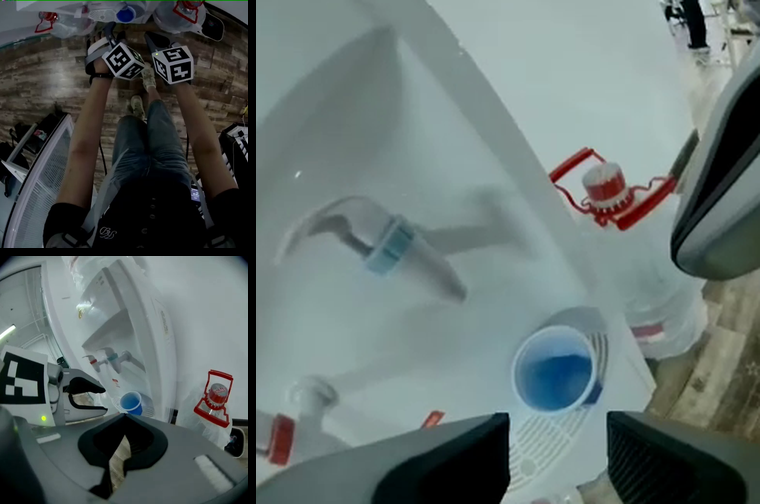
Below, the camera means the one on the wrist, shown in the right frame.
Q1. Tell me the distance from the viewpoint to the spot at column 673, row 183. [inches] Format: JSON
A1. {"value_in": 10.2}

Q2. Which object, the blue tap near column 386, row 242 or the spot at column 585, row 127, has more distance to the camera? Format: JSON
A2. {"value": "spot at column 585, row 127"}

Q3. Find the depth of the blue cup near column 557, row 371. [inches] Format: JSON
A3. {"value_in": 7.1}

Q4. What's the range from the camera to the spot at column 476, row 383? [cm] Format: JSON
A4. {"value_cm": 17.6}

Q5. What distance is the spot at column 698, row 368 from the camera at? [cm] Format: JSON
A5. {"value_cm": 42.8}

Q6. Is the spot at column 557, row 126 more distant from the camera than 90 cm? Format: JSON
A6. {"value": false}

